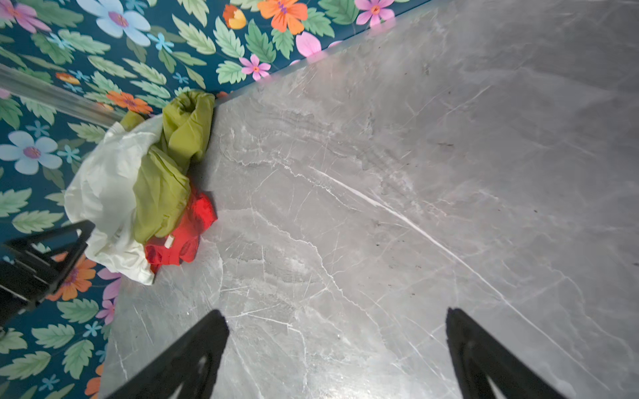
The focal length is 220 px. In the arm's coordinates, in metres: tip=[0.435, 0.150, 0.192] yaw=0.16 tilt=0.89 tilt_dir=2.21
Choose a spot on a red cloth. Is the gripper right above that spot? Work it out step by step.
Red cloth: at (198, 218)
Where the gripper would land: (412, 285)
Gap right in the image ≈ -0.375 m
Gap up in the image ≈ 0.102 m
Image right, in the arm's axes = (cos(yaw), sin(yaw)) = (cos(0.16), sin(0.16)) = (0.987, 0.159)
Image up, in the arm's axes = (-sin(yaw), cos(yaw)) = (-0.159, 0.987)
Move = gap right * image right + gap up * image up = -0.375 * (0.987, 0.159) + 0.102 * (-0.159, 0.987) = (-0.386, 0.041) m
Goal = tip + move = (0.435, 0.150) + (-0.386, 0.041) = (0.049, 0.191) m
Distance to move = sqrt((-0.386)^2 + 0.041^2) = 0.388 m
Lined up (within 0.02 m)? 0.388 >= 0.02, so no
